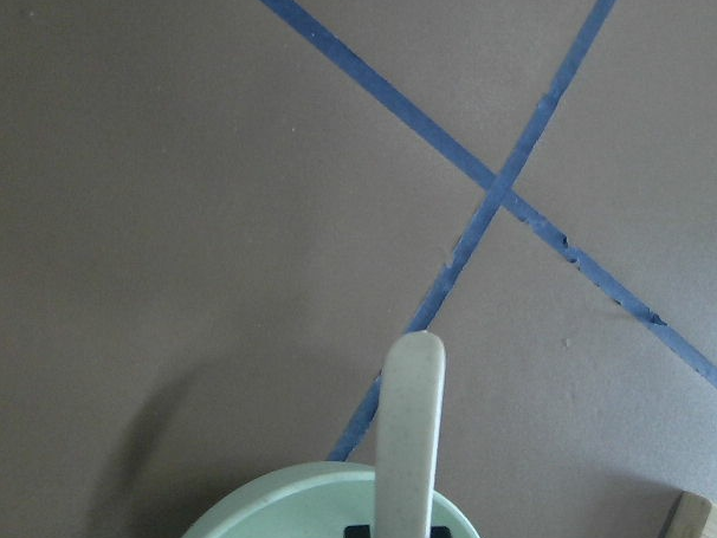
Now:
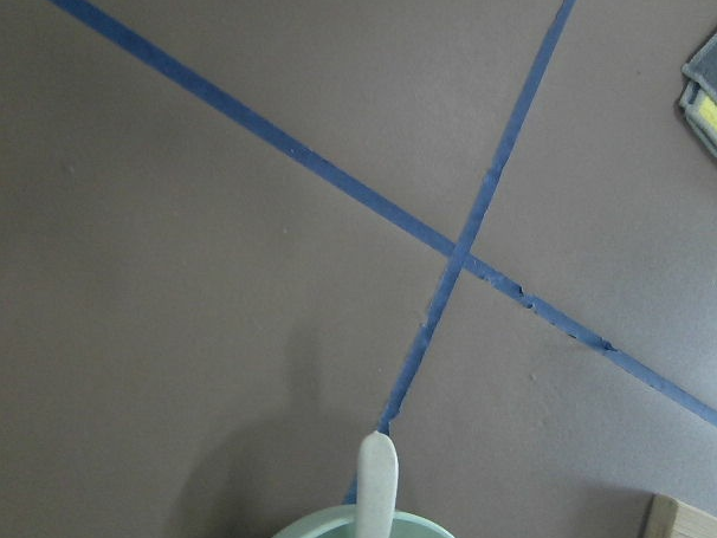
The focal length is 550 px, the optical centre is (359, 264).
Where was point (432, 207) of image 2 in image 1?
[473, 128]
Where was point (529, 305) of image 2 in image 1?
[572, 260]
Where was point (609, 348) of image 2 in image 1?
[657, 321]
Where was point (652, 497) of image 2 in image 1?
[681, 494]
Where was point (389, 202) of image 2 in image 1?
[424, 115]
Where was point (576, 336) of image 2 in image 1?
[620, 302]
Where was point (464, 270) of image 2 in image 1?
[502, 208]
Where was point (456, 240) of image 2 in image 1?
[497, 171]
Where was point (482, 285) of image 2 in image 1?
[521, 228]
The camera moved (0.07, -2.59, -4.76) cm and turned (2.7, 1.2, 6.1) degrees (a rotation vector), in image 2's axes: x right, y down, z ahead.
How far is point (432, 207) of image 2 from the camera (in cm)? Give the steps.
Match in image 1: (473, 128)
Lens distortion: small
With the camera's turn undone = (473, 128) rotated by (-2.7, -1.2, -6.1) degrees = (446, 145)
Shift in y = 145 - 207 = -62 px
Pixels from centre = 145 - 264 = -119 px
Depth = (focal length * move down - pixels from centre * move ahead) / shift = (550 * (-2.59) - (-119) * (-4.76)) / (-62) = (-1424.5 - 566.44) / (-62) = -1990.94 / (-62) = 32.1 cm
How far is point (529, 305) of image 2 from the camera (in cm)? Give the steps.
Match in image 1: (572, 260)
Lens distortion: small
With the camera's turn undone = (572, 260) rotated by (-2.7, -1.2, -6.1) degrees = (559, 264)
Shift in y = 264 - 305 = -41 px
Pixels from centre = 264 - 264 = 0 px
Depth = (focal length * move down - pixels from centre * move ahead) / shift = (550 * (-2.59) - 0 * (-4.76)) / (-41) = (-1424.5 - 0) / (-41) = -1424.5 / (-41) = 34.7 cm
